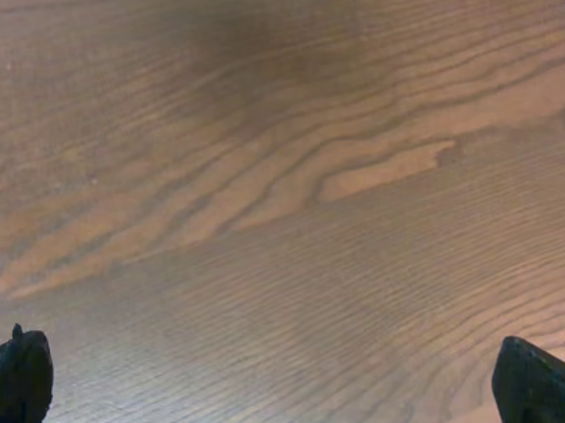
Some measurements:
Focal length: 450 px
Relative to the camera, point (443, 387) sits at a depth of 33.4 centimetres.
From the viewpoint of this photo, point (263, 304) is 31.8 centimetres away.
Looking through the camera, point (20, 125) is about 30.3 centimetres away.
